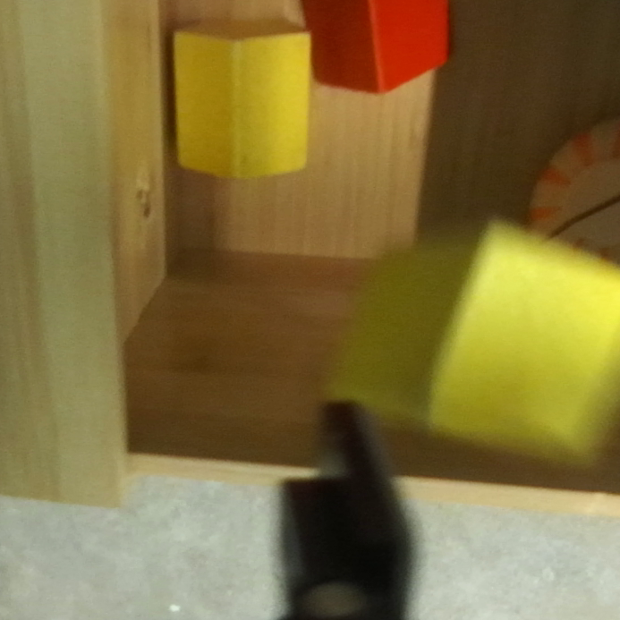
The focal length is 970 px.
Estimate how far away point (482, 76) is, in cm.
30.8
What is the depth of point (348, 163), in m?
0.332
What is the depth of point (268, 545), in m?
0.431
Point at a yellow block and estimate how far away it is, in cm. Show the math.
Pixel: (243, 61)
Edges: (242, 22), (242, 177)
Span in pixels = 177 − 22 = 155 px
Actual span ≈ 4.5 cm
Depth = focal length × actual span / span in pixels = 970 × 4.5 / 155 = 28.2 cm
